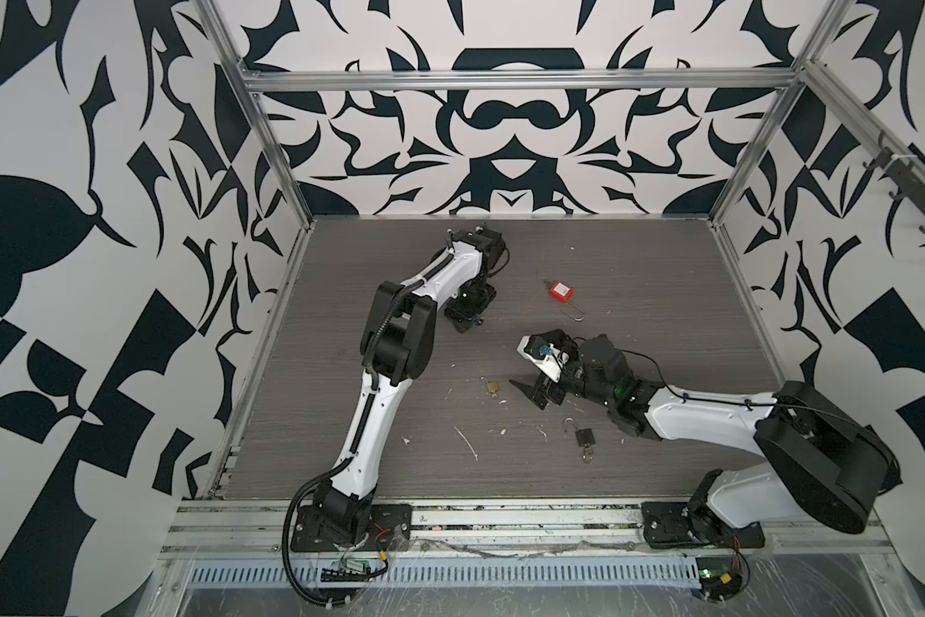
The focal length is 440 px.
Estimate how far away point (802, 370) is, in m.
0.960
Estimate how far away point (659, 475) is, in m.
0.818
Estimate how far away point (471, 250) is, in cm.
76.8
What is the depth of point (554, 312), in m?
1.049
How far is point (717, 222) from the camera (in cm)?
128.9
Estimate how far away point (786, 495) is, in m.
0.503
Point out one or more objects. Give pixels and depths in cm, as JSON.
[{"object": "aluminium front rail", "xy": [437, 526], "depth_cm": 76.2}, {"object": "white cable duct", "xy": [674, 571], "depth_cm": 72.1}, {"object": "black padlock", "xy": [586, 439], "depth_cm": 85.1}, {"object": "red padlock", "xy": [559, 290], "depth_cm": 106.4}]
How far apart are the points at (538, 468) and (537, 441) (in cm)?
5.1
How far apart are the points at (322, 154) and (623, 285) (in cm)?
83.6
